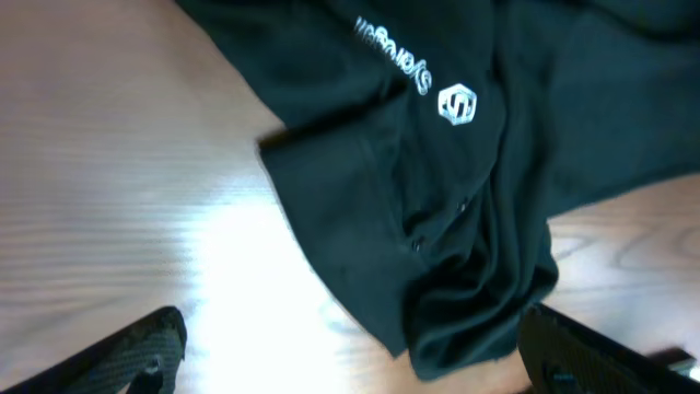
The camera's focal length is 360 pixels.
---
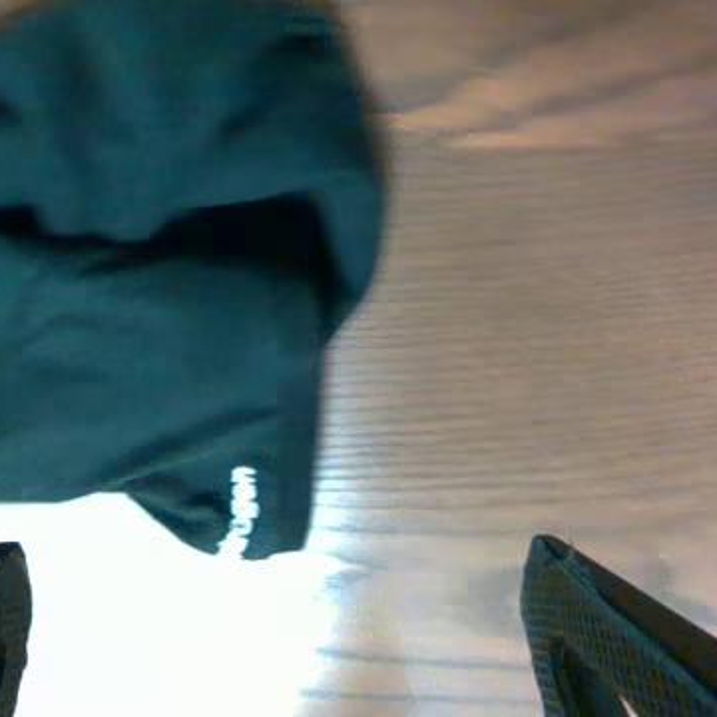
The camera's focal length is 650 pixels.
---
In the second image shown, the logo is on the left.
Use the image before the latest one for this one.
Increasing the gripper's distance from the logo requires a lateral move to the left.
